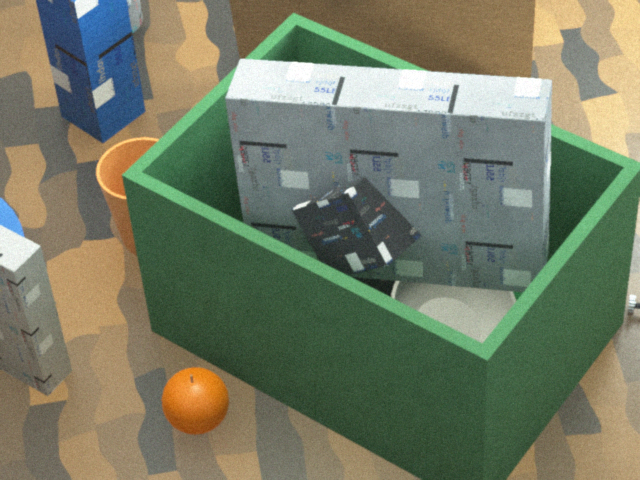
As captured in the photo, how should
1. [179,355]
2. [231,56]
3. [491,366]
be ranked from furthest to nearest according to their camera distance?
[231,56] → [179,355] → [491,366]

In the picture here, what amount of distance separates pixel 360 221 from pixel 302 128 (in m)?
0.09

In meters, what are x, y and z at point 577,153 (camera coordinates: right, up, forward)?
(0.229, 0.077, 1.526)

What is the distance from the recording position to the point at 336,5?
70.27 inches

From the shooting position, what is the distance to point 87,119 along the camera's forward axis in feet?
6.09

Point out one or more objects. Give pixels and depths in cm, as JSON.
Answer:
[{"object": "box", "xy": [411, 153], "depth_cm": 141.7}]

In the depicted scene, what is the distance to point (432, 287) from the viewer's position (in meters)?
1.56

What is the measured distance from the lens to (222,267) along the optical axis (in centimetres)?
152.2

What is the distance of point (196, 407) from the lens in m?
1.56

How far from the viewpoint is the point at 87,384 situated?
5.402ft

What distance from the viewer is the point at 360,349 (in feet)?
4.83

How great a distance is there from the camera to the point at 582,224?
1.46 metres

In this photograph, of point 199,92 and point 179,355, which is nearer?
point 179,355

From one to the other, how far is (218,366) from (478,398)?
1.087ft

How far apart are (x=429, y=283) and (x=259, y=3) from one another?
1.404 ft

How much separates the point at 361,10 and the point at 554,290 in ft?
1.56

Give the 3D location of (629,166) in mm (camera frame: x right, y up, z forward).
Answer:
(271, 64, 1501)

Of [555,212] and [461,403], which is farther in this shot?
[555,212]
